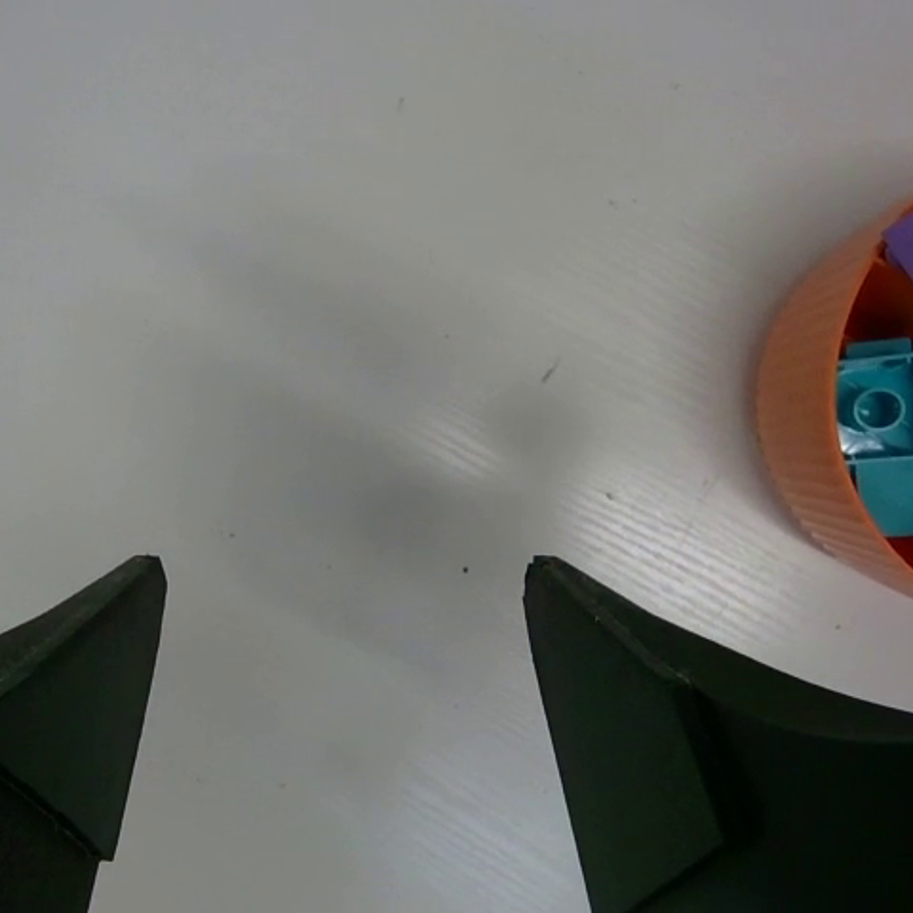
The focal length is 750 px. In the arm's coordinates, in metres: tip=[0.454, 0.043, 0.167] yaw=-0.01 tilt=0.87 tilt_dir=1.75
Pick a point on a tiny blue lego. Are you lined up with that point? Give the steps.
Tiny blue lego: pixel (889, 385)
Spot straight below the gripper: (433, 512)
Gap right in the picture: about 0.147 m
Gap up in the picture: about 0.045 m
Picture right, in the arm's axes = (cos(yaw), sin(yaw)) = (cos(-0.01), sin(-0.01)) = (1.000, -0.010)
Picture up, in the arm's axes = (-sin(yaw), cos(yaw)) = (0.010, 1.000)
Move = gap right * picture right + gap up * picture up = 0.147 * (1.000, -0.010) + 0.045 * (0.010, 1.000) = (0.147, 0.044) m
Target = tip + move = (0.454, 0.043) + (0.147, 0.044) = (0.601, 0.087) m
Length of the move = sqrt(0.147^2 + 0.044^2) = 0.153 m
Lined up (within 0.02 m)? 0.153 >= 0.02, so no
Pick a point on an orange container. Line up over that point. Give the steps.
Orange container: pixel (801, 341)
Spot straight below the gripper: (433, 512)
Gap right in the picture: about 0.123 m
Gap up in the picture: about 0.060 m
Picture right, in the arm's axes = (cos(yaw), sin(yaw)) = (cos(-0.01), sin(-0.01)) = (1.000, -0.010)
Picture up, in the arm's axes = (-sin(yaw), cos(yaw)) = (0.010, 1.000)
Move = gap right * picture right + gap up * picture up = 0.123 * (1.000, -0.010) + 0.060 * (0.010, 1.000) = (0.124, 0.059) m
Target = tip + move = (0.454, 0.043) + (0.124, 0.059) = (0.578, 0.102) m
Length of the move = sqrt(0.124^2 + 0.059^2) = 0.137 m
Lined up to begin with (within 0.02 m)? 0.137 >= 0.02, so no
